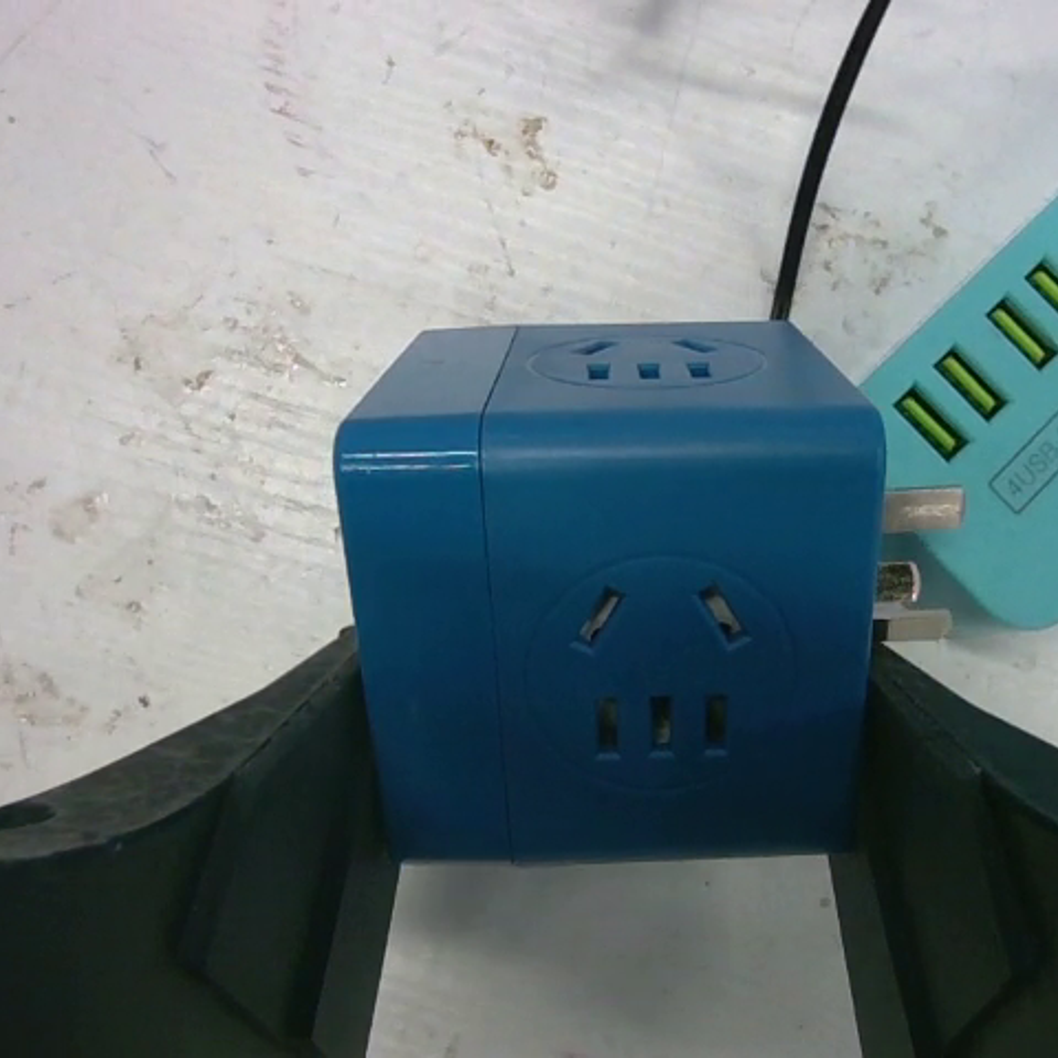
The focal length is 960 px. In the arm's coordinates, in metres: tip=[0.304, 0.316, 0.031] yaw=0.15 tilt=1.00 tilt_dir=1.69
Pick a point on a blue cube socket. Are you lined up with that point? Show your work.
Blue cube socket: at (613, 479)
Where the gripper would land, going straight down: (617, 644)
Gap right in the image ≈ -0.001 m
Gap up in the image ≈ 0.017 m
Image right, in the arm's axes = (cos(yaw), sin(yaw)) = (cos(0.15), sin(0.15)) = (0.989, 0.149)
Image up, in the arm's axes = (-sin(yaw), cos(yaw)) = (-0.149, 0.989)
Move = gap right * image right + gap up * image up = -0.001 * (0.989, 0.149) + 0.017 * (-0.149, 0.989) = (-0.004, 0.017) m
Target = tip + move = (0.304, 0.316) + (-0.004, 0.017) = (0.300, 0.333) m
Distance to move = sqrt((-0.004)^2 + 0.017^2) = 0.017 m
Lined up (within 0.02 m)? 0.017 < 0.02, so yes
